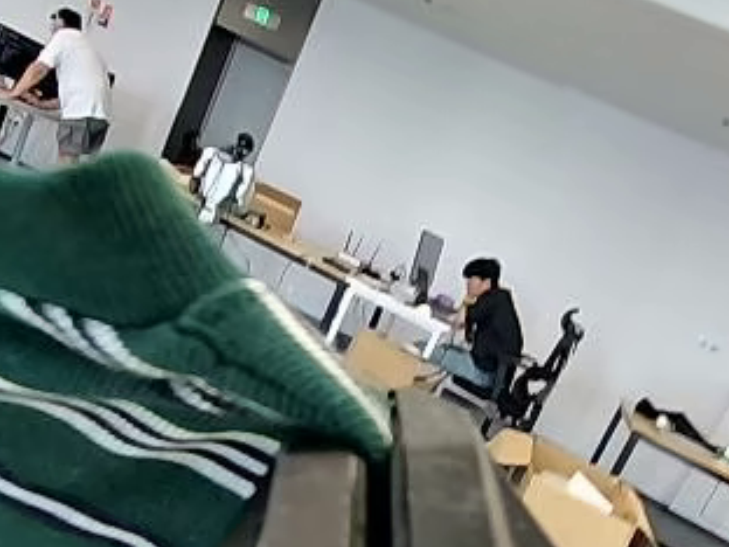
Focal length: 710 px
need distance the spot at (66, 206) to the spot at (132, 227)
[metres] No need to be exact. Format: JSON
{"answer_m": 0.01}

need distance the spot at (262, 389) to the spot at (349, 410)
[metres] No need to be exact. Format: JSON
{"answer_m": 0.01}

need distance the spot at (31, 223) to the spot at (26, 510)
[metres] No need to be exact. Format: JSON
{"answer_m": 0.05}

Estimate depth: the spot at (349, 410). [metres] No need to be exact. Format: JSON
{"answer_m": 0.08}

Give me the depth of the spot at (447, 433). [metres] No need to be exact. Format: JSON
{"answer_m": 0.08}

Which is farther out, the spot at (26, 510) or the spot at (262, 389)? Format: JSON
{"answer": "spot at (26, 510)"}

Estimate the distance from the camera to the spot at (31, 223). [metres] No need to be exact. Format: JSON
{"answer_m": 0.09}

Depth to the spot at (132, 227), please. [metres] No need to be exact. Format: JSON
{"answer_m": 0.09}

